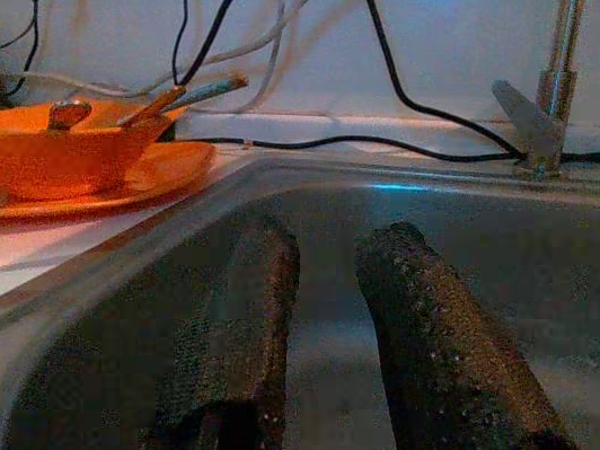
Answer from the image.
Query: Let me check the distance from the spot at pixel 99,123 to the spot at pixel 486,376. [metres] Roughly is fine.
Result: 0.42
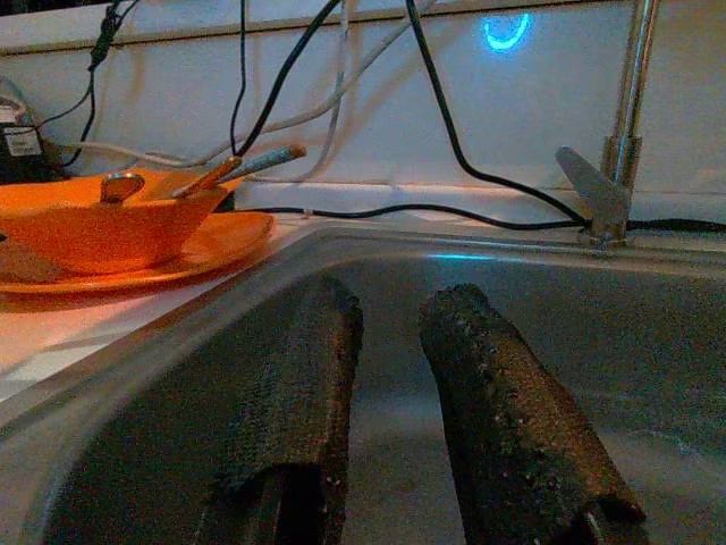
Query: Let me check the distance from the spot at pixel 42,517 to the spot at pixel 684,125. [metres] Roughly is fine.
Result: 0.48
